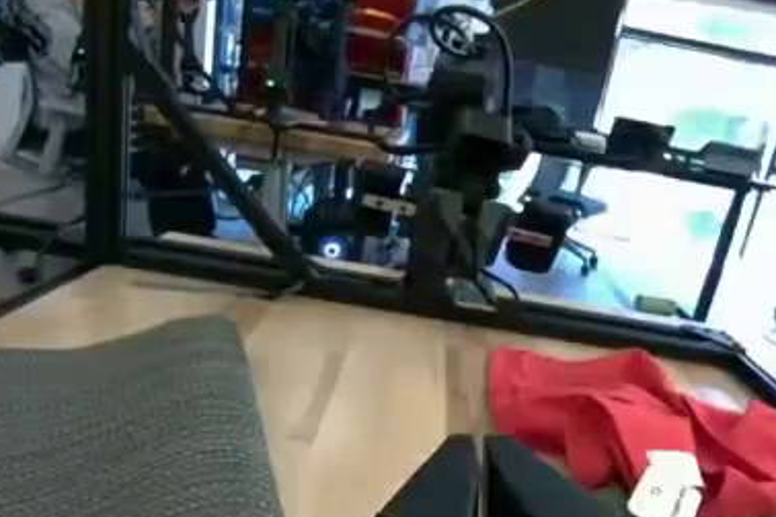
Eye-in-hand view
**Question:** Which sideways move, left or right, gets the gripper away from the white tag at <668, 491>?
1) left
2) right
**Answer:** 1

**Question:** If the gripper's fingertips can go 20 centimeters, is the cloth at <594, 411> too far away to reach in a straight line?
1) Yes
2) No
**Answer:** 1

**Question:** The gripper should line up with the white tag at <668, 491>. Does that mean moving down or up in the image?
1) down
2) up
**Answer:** 1

